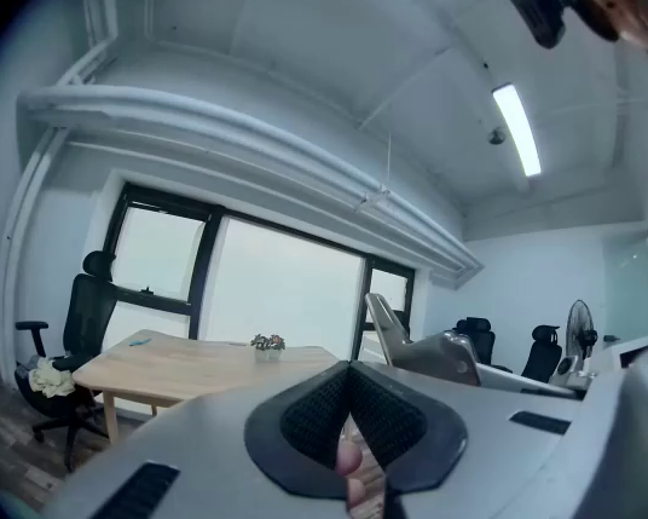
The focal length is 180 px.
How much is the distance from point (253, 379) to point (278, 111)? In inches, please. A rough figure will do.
79 in
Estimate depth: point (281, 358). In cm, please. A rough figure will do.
105 cm
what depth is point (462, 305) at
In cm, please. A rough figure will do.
245 cm
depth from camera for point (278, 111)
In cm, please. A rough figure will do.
140 cm
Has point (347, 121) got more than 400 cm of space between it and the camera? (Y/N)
N
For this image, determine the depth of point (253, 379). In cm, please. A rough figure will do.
74 cm
